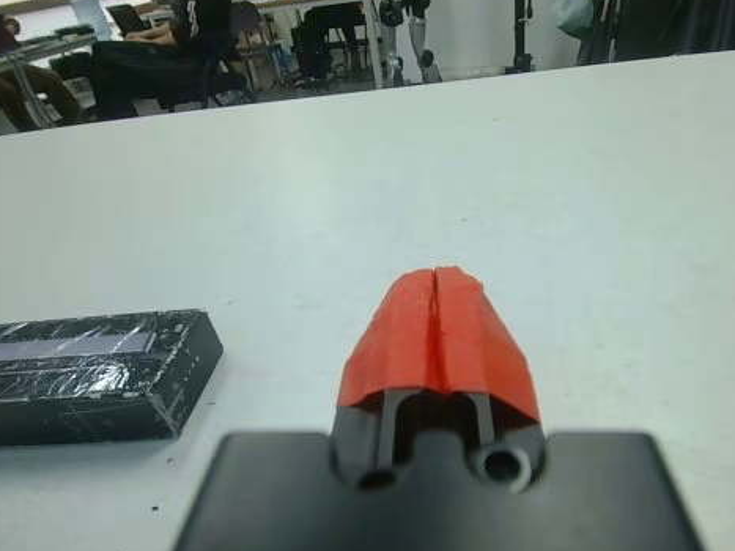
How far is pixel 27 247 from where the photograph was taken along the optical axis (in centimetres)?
38.3

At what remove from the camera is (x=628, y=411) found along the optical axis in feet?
0.513

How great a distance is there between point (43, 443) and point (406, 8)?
8.950 feet

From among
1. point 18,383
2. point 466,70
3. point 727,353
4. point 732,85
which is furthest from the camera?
point 466,70

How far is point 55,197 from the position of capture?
1.577ft

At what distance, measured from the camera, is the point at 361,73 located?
3.546 m

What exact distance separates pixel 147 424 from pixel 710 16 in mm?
2414

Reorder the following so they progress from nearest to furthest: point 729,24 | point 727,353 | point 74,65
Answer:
point 727,353
point 729,24
point 74,65

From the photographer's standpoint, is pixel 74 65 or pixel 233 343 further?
pixel 74 65

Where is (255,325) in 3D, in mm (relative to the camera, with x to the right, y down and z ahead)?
(-56, 26, 248)

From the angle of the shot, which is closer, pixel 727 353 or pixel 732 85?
pixel 727 353

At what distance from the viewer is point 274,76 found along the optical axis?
3592 millimetres

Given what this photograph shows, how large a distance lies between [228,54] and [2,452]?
272.6cm

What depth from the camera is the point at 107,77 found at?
2.398 m

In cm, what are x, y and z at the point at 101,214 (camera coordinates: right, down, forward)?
(-21.3, -4.7, 42.0)

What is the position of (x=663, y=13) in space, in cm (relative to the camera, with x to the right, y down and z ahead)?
(96.7, -86.1, 150.3)

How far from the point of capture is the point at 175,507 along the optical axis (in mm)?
163

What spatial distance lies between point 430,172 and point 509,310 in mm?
202

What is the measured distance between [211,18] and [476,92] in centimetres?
235.0

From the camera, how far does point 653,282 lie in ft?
0.717

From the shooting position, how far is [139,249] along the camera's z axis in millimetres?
350

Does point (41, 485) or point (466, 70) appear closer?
point (41, 485)

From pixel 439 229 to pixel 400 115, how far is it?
0.979ft
